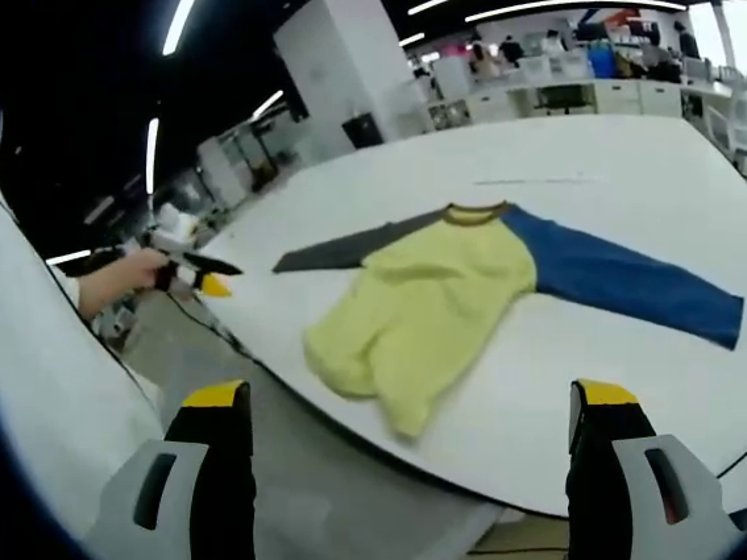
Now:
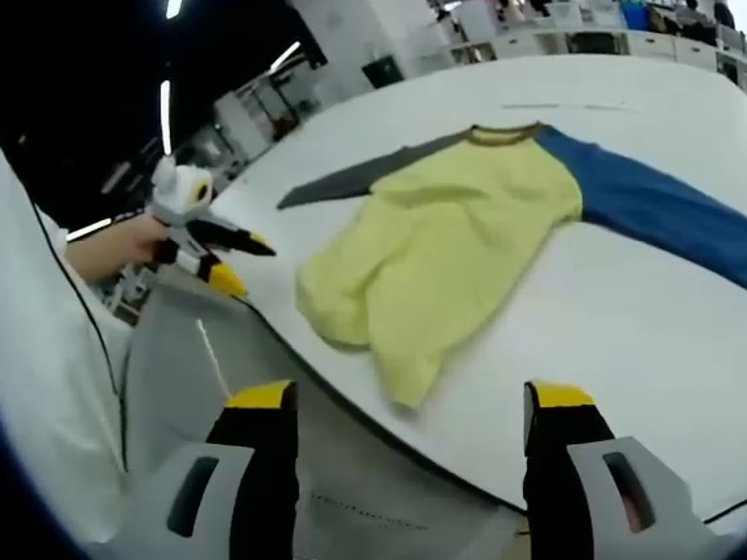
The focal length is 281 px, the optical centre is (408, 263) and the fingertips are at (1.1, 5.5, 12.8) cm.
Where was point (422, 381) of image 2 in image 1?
[419, 419]
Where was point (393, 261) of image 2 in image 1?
[388, 330]
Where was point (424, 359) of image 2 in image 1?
[420, 402]
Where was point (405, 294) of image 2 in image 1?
[400, 356]
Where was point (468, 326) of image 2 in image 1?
[450, 378]
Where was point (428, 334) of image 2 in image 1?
[421, 384]
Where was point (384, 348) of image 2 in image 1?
[387, 396]
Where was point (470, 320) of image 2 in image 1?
[451, 374]
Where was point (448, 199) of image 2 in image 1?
[429, 277]
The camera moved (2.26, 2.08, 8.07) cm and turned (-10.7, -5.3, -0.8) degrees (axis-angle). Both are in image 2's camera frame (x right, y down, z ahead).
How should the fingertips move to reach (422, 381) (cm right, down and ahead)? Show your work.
Match in image 1: (419, 419)
Lens distortion: too large to triangulate
Depth: about 17.8 cm
Right of the camera: about 0.9 cm
Down from the camera: about 8.0 cm
From the fingertips = (right, down, depth) - fingertips = (0.9, 8.0, 17.8) - (1.1, 5.5, 12.8) = (-0.2, 2.5, 5.0) cm
Between the fingers? no
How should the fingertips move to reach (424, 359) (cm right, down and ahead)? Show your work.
Match in image 1: (420, 402)
Lens distortion: small
Without the rotation = (420, 402) rotated by (10.7, 5.3, 0.8) degrees = (443, 343)
Parallax in x = 443 - 424 = 19 px
Pixels from centre = 443 - 408 = 35 px
Depth = (focal length * move right - pixels from centre * move ahead) / parallax = (281 * 2.26 - 35 * 8.07) / 19 = (635.06 - 282.45) / 19 = 352.61 / 19 = 18.6 cm
Right of the camera: about 1.1 cm
Down from the camera: about 6.6 cm
From the fingertips = (right, down, depth) - fingertips = (1.1, 6.6, 18.6) - (1.1, 5.5, 12.8) = (0.0, 1.1, 5.8) cm
Between the fingers? no
